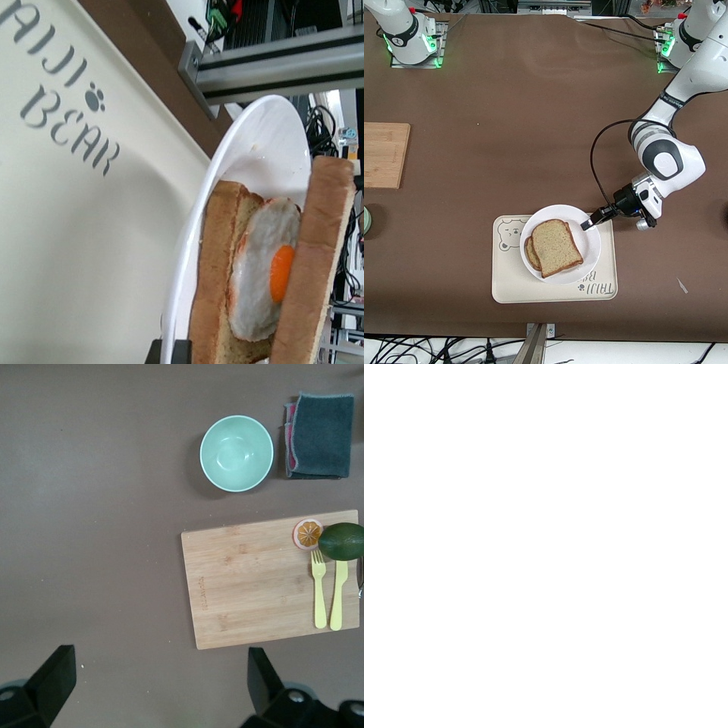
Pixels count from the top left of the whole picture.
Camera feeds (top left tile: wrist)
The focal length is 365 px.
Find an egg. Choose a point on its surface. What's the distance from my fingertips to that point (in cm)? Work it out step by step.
Where the fingertips would meet: at (170, 361), depth ~ 16.4 cm
Egg: at (264, 271), depth ~ 17.9 cm
Forward = object depth - fingertip depth = 17.9 - 16.4 = 1.5 cm
Right of the fingertips ~ 4.5 cm
Down from the fingertips ~ -3.9 cm
Total distance = sqrt(forward**2 + right**2 + down**2) = sqrt(1.5**2 + 4.5**2 + (-3.9)**2) = 6.1 cm
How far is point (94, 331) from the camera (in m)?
0.26
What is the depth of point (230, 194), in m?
0.17
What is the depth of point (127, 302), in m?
0.29
